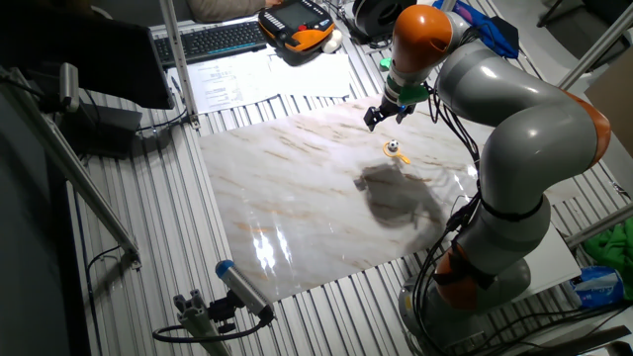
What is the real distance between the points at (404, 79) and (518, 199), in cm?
44.9
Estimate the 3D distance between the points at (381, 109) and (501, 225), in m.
0.521
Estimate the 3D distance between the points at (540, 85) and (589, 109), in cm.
9.3
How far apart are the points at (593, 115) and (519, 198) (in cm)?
17.8
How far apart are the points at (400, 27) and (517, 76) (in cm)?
28.9
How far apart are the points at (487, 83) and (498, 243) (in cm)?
30.5
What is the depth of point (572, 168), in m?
0.718
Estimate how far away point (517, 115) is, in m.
0.744
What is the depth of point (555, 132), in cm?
70.2
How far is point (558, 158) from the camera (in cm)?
70.1
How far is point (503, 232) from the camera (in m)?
0.844
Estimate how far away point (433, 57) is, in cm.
99.6
